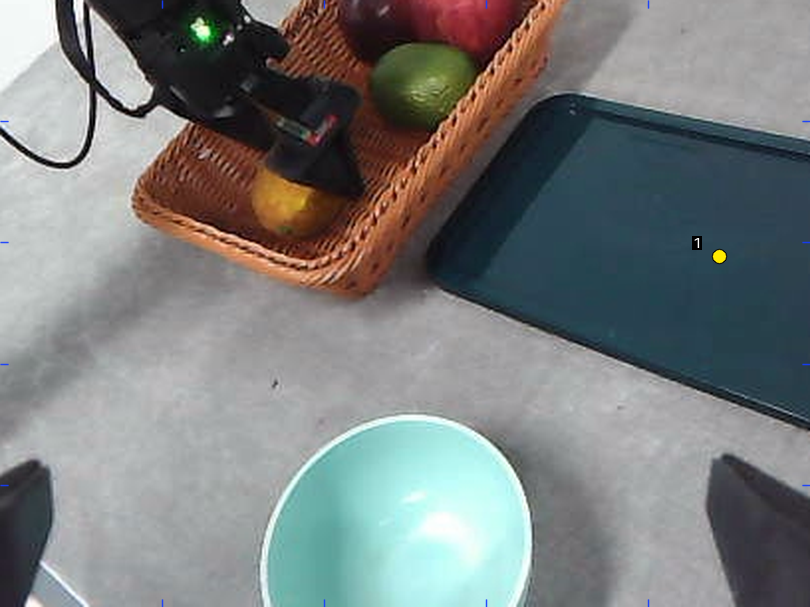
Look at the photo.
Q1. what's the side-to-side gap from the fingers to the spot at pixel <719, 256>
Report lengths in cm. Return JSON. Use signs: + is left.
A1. {"left_cm": -17.8}

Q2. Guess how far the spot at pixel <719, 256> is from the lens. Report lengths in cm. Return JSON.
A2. {"answer_cm": 46.9}

